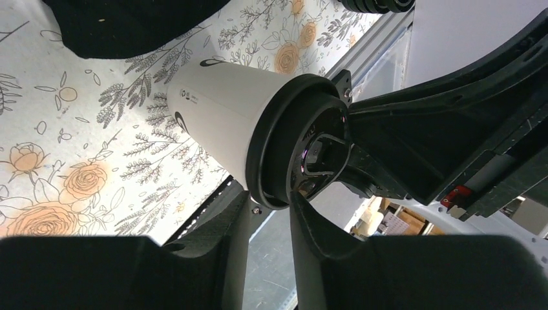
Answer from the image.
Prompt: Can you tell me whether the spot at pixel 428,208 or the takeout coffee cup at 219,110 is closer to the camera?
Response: The takeout coffee cup at 219,110, by the look of it.

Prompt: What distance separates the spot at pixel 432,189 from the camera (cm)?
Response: 16.6 cm from the camera.

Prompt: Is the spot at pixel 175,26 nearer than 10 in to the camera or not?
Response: yep

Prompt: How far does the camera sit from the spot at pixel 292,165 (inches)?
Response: The camera is 5.9 in from the spot at pixel 292,165.

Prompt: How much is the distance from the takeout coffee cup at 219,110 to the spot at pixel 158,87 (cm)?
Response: They're about 7.3 cm apart.

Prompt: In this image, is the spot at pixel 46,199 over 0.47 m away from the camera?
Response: nope

